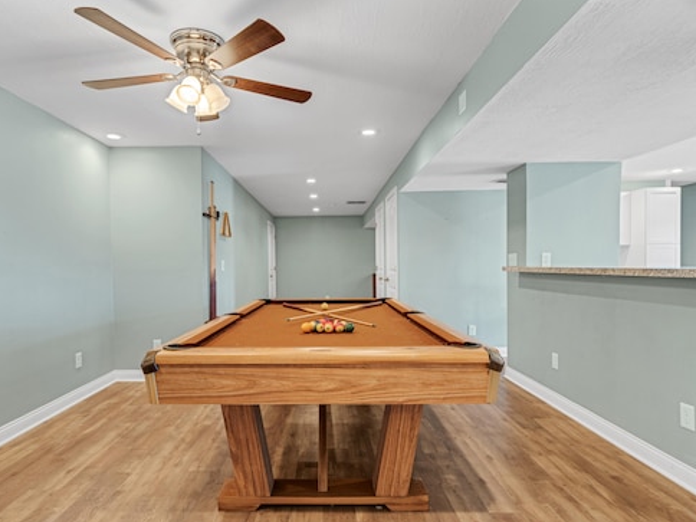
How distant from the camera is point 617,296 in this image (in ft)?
8.70

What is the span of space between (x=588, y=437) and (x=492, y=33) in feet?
7.96

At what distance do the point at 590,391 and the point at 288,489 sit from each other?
7.13 ft

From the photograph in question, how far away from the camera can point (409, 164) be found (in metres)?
4.30

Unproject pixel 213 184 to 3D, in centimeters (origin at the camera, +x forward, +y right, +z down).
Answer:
(422, -144, -80)

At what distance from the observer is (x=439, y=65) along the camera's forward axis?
2.43m

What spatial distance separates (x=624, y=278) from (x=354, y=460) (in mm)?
1959

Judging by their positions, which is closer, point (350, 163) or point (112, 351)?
point (112, 351)

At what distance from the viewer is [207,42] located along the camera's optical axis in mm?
2004

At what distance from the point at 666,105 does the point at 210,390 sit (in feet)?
9.16

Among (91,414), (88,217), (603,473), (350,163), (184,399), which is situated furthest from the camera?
(350,163)

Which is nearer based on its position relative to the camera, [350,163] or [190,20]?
[190,20]

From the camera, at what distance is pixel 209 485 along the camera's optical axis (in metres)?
1.94

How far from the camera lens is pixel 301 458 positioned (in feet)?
7.40

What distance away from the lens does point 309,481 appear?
74.1 inches

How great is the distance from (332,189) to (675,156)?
3.98m

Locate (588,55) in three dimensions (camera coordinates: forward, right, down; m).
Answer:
(1.85, 1.01, -0.87)

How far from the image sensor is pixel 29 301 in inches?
105

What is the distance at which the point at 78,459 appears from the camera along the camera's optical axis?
7.12 feet

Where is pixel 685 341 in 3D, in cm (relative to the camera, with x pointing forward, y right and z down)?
(217, 168, 41)

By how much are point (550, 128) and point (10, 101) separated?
3559mm

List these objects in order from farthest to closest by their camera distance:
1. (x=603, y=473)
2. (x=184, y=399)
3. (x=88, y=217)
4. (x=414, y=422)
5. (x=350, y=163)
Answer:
(x=350, y=163) > (x=88, y=217) > (x=603, y=473) > (x=414, y=422) > (x=184, y=399)
